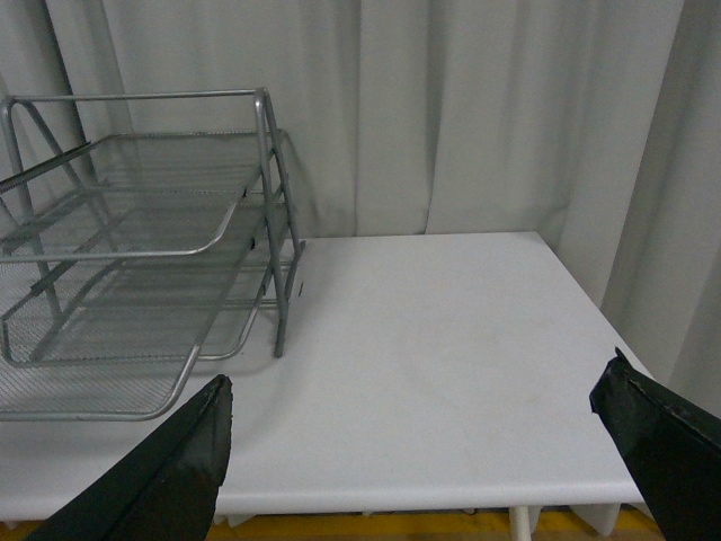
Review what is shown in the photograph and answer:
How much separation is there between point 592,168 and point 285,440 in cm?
57.5

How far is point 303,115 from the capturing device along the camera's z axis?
0.638m

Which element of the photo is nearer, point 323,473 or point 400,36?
point 323,473

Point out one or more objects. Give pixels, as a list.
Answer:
- rack (123, 258)

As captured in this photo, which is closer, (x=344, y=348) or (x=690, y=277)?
(x=344, y=348)

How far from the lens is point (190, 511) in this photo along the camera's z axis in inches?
3.15

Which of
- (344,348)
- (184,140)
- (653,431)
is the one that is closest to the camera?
(653,431)

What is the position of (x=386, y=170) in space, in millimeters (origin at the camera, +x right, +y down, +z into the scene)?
(40, -161, 686)

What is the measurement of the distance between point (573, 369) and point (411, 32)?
1.514ft

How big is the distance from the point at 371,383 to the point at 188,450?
0.398m

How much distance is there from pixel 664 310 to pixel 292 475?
0.641m

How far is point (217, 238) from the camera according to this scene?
0.386 m

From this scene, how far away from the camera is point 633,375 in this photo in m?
0.090

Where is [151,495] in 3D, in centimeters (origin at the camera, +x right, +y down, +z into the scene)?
(-3.2, 3.4, 6.8)

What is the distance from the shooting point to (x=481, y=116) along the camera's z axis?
636 mm

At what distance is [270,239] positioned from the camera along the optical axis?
50.6cm

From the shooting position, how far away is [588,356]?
1.613 ft

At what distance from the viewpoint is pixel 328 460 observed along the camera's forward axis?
0.387m
